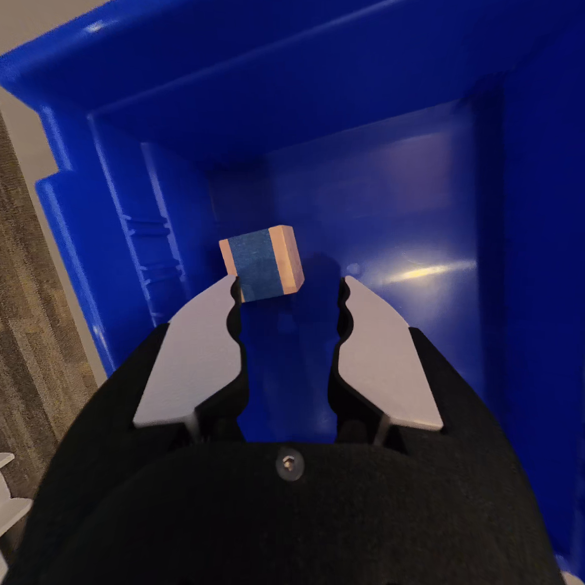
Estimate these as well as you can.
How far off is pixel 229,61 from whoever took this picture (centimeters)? ~8.7 cm
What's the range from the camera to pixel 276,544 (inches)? ~1.6 in
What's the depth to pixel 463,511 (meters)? ~0.044 m
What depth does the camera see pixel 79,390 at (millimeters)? ~1258 mm
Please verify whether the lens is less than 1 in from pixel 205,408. No
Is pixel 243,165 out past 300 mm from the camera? No
